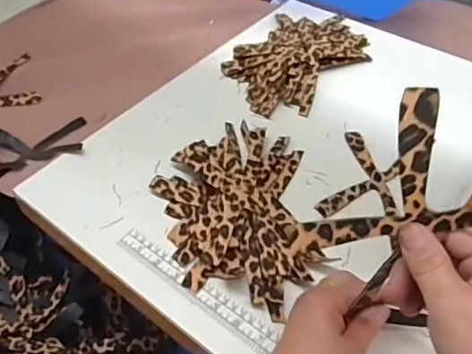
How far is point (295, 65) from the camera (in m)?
0.69
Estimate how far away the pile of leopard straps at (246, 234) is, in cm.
51.3
